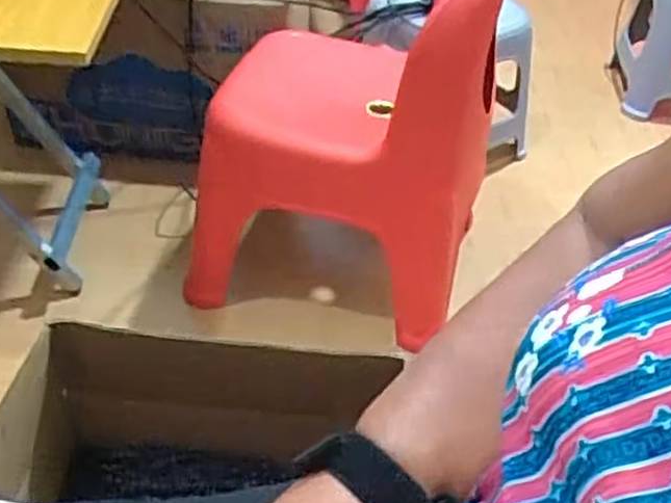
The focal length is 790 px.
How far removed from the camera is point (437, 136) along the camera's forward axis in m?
1.065

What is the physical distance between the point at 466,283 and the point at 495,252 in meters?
0.090

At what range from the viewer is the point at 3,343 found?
1.198m

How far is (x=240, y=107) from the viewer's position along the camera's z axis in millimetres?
1028

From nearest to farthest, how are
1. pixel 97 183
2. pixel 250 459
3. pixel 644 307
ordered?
pixel 644 307 → pixel 250 459 → pixel 97 183

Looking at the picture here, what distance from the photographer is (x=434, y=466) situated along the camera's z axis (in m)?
0.312

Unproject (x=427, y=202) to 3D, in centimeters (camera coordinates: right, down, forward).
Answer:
(13.4, -7.2, 114.8)

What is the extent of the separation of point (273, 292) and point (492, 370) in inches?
37.28

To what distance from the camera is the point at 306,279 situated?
1.244 m

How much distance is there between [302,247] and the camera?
1.182 metres

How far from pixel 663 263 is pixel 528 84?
1.437 metres

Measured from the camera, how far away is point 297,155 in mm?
1033

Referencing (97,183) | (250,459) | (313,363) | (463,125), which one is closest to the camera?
(313,363)

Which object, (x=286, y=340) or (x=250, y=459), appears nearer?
(x=250, y=459)

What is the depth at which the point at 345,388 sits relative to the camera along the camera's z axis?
0.805 metres

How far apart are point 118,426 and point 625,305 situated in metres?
0.767

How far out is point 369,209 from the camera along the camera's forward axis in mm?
1117

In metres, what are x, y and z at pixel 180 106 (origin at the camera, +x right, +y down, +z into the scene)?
(-0.272, -0.255, 1.400)

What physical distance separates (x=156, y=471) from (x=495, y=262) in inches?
33.08

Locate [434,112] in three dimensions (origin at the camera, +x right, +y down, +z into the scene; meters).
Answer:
(0.130, -0.183, 1.032)

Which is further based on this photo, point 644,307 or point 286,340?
point 286,340

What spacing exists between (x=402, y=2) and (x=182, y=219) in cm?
54.7

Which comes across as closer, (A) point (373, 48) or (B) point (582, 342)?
(B) point (582, 342)
